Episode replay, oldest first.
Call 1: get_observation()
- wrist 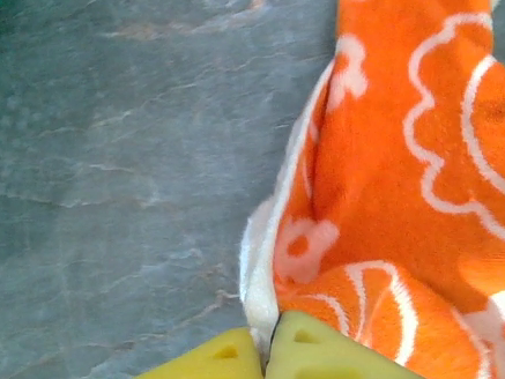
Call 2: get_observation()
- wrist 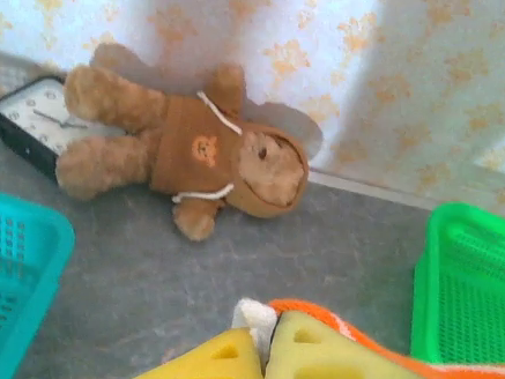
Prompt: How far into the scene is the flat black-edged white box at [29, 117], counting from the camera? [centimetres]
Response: approx. 54.4 cm

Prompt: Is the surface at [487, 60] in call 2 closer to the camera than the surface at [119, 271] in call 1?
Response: no

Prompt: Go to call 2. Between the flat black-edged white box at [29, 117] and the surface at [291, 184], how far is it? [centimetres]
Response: approx. 32.6 cm

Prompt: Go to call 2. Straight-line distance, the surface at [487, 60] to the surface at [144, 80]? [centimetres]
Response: approx. 43.2 cm

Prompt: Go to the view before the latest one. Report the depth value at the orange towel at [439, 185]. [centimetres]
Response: approx. 25.5 cm

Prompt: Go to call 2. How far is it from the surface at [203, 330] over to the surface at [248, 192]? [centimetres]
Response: approx. 16.5 cm

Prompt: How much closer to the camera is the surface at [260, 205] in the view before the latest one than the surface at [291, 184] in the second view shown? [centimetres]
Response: 28.7 cm

